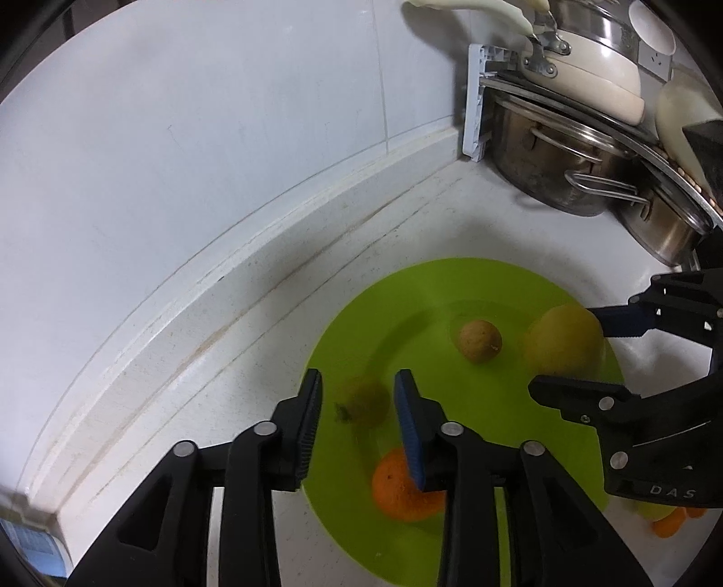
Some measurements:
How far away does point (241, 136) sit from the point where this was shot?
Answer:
It's roughly 14.2 centimetres from the lens.
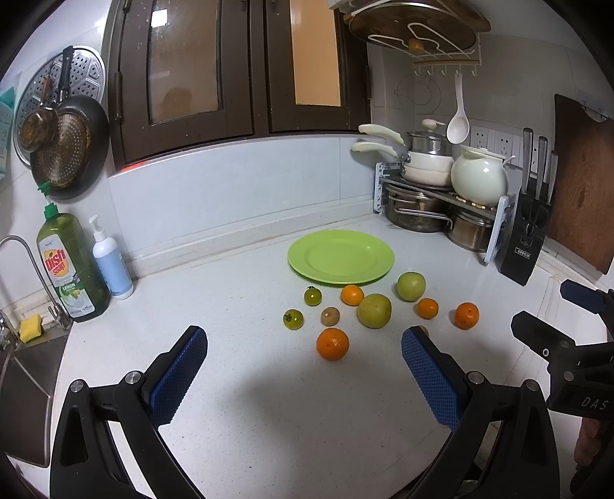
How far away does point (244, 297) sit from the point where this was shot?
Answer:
It's roughly 39.8 centimetres from the lens.
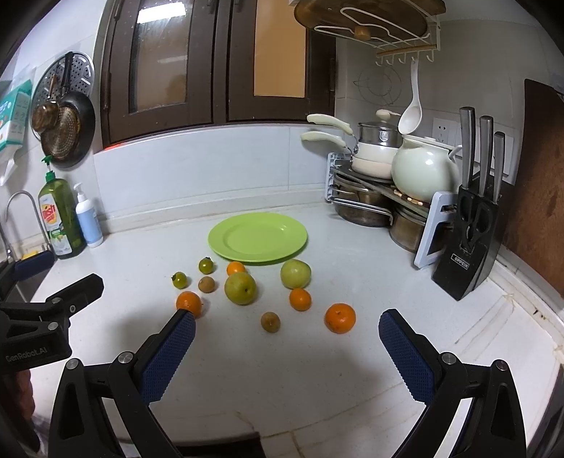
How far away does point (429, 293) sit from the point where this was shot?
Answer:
It's roughly 33.0 centimetres from the lens.
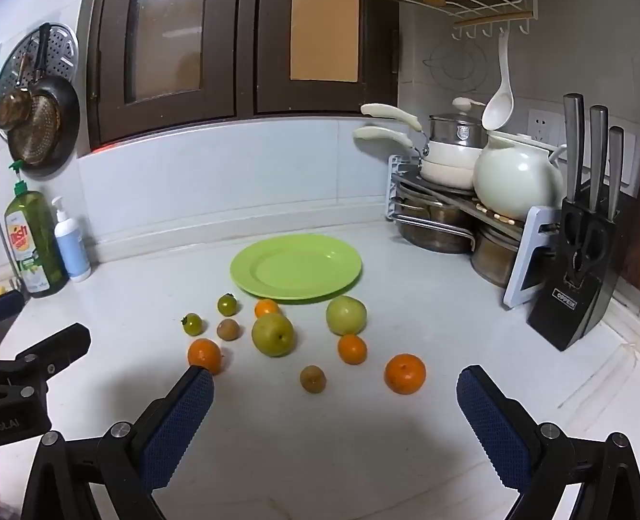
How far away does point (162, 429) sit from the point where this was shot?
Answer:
It's roughly 6.6 centimetres from the lens.
